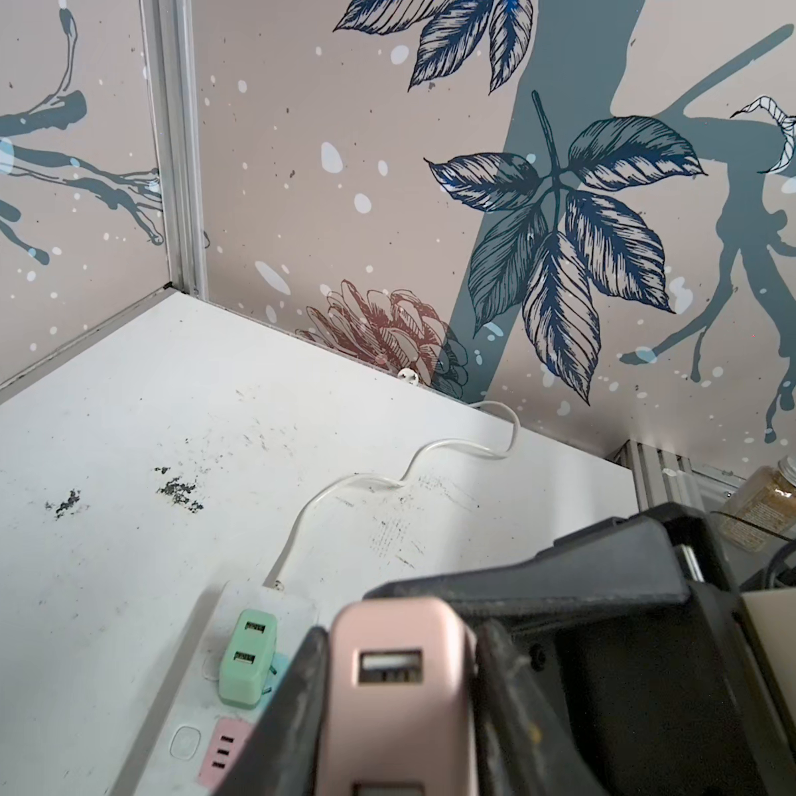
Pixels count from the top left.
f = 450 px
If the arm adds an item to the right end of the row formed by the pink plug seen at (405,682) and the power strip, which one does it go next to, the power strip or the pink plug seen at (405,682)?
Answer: The pink plug
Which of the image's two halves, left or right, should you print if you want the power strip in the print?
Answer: Left
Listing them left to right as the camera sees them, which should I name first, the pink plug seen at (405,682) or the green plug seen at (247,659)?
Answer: The green plug
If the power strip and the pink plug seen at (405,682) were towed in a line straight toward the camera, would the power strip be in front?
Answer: No
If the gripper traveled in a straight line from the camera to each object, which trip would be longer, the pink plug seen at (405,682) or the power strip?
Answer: The power strip
